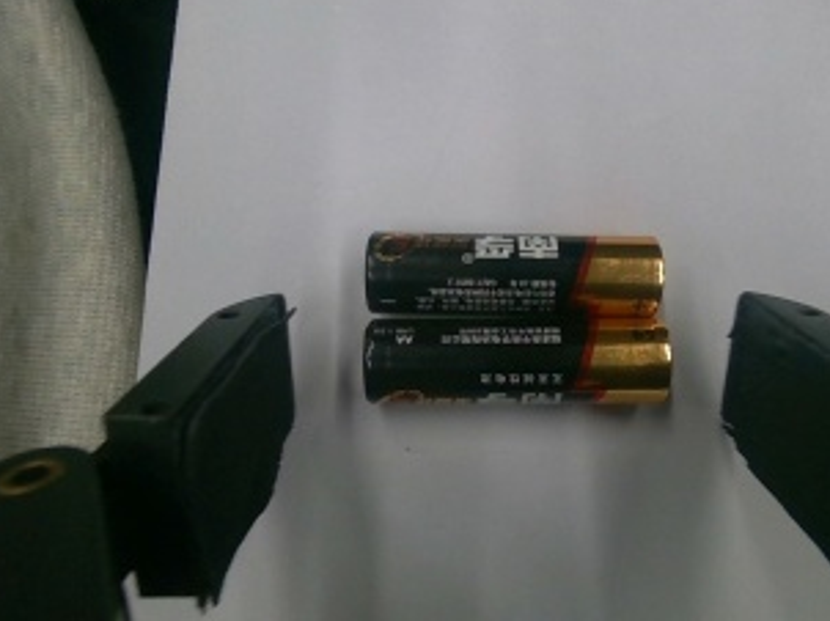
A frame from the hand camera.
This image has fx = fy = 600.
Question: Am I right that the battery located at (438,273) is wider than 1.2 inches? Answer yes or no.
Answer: no

